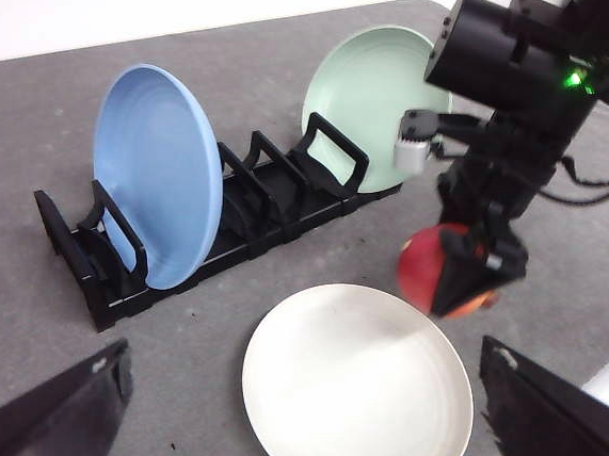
**Question:** Can you see a pomegranate? True or false?
**Answer:** true

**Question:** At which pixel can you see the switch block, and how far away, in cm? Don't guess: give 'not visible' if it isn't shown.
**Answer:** not visible

**Question:** How far does the camera sit from the point at (476, 288)?
**Answer:** 36.6 cm

**Question:** From the camera, how far is the point at (269, 95)?
**Answer:** 75.6 cm

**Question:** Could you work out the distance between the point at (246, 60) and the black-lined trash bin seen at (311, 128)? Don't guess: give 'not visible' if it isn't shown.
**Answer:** not visible

